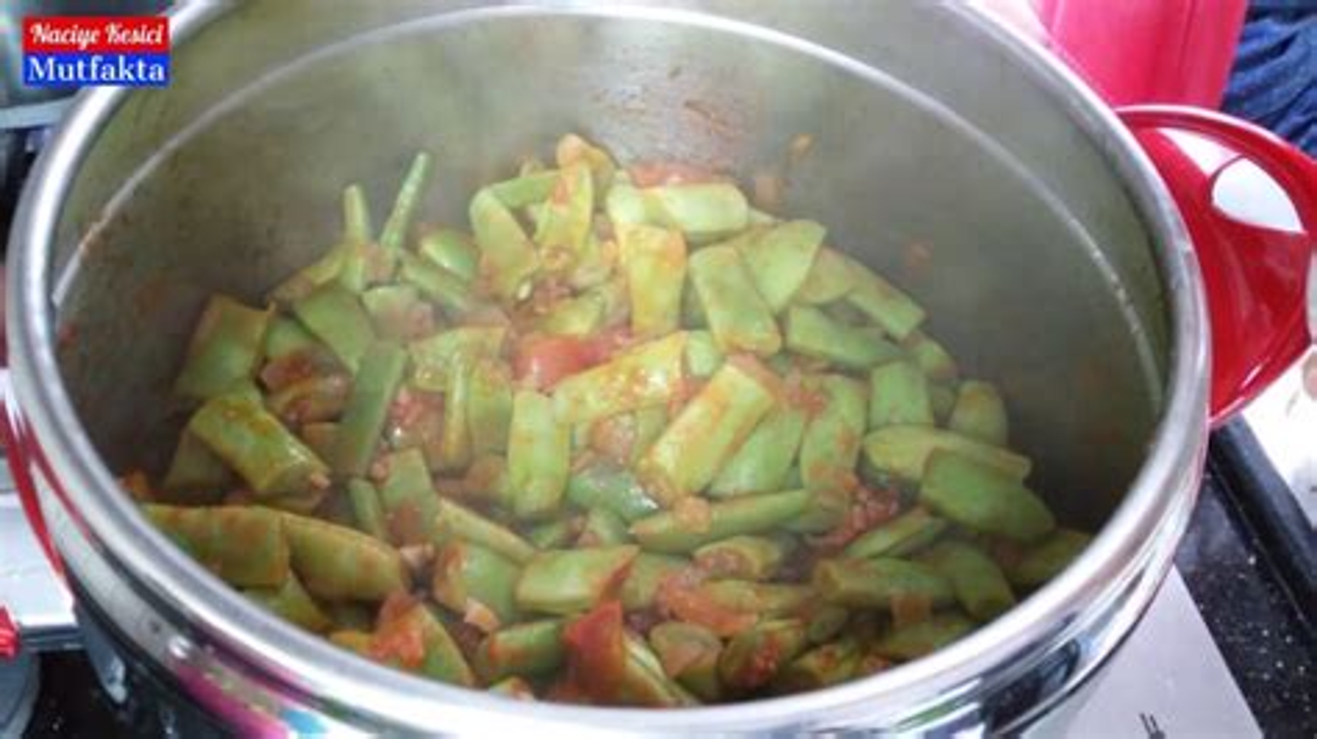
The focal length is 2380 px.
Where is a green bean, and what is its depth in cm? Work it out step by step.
Position in the image: (721, 520)
Endpoints: (637, 540), (807, 501)
Apparent size = √((807 − 637)² + (540 − 501)²) = 174 px
True size ≈ 3.9 cm
Distance from the camera = focal length × true size ÷ apparent size = 2380 × 3.9 ÷ 174 = 53.3 cm
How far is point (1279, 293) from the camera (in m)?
0.516
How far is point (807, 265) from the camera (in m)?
0.577
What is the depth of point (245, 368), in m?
0.560
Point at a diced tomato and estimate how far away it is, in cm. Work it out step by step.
Position in the image: (595, 651)
Endpoints: (595, 701), (601, 604)
Apparent size = √((601 − 595)² + (701 − 604)²) = 97 px
True size ≈ 2.0 cm
Distance from the camera = focal length × true size ÷ apparent size = 2380 × 2.0 ÷ 97 = 49.1 cm
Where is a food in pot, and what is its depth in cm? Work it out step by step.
Position in the image: (601, 445)
Endpoints: (176, 387), (1084, 537)
Apparent size = √((1084 − 176)² + (537 − 387)²) = 920 px
True size ≈ 21.1 cm
Distance from the camera = focal length × true size ÷ apparent size = 2380 × 21.1 ÷ 920 = 54.6 cm
